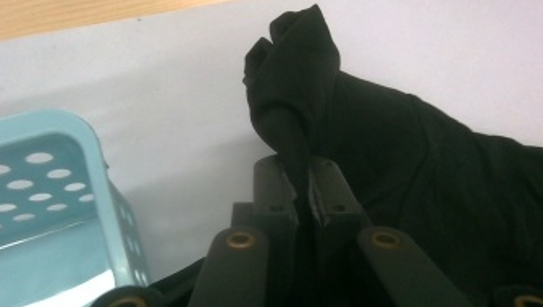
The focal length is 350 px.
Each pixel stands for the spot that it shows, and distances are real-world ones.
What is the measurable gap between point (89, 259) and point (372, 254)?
161 mm

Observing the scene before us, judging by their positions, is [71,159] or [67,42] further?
[67,42]

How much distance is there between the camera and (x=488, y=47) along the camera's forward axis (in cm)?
27.4

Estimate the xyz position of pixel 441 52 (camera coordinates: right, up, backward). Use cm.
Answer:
(12.6, 7.5, -26.5)

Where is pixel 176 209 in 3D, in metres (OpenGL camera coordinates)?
(-0.053, -0.032, -0.195)

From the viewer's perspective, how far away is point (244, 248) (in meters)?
0.070

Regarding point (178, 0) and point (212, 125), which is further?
point (178, 0)

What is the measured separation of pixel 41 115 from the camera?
0.384 ft

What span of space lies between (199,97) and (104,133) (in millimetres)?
61

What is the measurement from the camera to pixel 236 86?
0.230m

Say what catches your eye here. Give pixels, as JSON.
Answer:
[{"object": "garment", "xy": [417, 155]}]

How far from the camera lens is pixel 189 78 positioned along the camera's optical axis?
22.8 centimetres

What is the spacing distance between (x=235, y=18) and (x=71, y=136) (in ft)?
0.545

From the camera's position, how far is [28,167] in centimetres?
12.8

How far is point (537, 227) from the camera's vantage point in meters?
0.209

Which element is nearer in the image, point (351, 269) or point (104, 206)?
point (351, 269)

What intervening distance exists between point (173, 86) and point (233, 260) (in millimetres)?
179

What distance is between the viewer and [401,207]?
202mm
